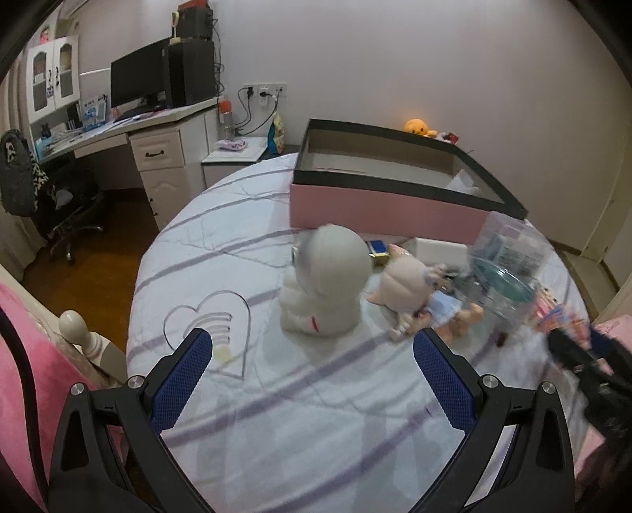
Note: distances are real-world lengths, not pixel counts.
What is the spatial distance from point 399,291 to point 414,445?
0.095 metres

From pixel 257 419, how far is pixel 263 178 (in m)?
0.267

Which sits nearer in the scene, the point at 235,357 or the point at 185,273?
the point at 235,357

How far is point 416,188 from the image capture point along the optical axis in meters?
0.192

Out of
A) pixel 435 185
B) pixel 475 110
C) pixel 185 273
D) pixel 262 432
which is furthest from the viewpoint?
pixel 475 110

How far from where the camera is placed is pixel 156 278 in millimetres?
165

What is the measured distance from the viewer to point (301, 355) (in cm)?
13.4

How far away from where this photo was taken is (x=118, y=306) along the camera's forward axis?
34.66 inches

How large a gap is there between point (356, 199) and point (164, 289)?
0.172m

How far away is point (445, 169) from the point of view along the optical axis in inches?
14.52

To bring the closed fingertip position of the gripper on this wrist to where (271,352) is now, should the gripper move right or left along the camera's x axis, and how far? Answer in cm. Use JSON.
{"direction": "left", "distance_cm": 2.3}

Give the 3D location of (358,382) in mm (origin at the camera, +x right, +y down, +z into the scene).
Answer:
(27, 69, 123)

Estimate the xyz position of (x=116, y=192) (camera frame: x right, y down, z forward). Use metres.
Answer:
(-1.726, -0.603, 1.591)

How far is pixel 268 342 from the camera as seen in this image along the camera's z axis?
13.9 cm

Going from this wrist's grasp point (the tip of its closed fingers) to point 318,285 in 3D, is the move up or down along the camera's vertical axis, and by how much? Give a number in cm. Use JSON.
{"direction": "up", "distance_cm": 2.2}

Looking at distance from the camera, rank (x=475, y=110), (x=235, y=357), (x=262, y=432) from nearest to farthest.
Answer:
1. (x=262, y=432)
2. (x=235, y=357)
3. (x=475, y=110)

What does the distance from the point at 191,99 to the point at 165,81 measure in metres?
0.182

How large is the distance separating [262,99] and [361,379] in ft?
4.594

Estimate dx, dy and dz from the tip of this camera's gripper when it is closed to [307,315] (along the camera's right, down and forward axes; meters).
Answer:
(-0.002, -0.003, 0.004)

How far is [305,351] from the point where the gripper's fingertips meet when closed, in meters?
0.020

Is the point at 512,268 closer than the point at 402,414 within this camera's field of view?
No

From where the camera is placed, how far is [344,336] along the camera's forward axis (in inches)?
5.69

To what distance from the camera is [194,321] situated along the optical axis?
143 mm

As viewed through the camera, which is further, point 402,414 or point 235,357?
point 235,357

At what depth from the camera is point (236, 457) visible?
3.40 inches

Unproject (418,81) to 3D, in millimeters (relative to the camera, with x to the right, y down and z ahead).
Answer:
(585, -965, 956)

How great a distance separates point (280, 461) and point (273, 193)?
0.819 ft
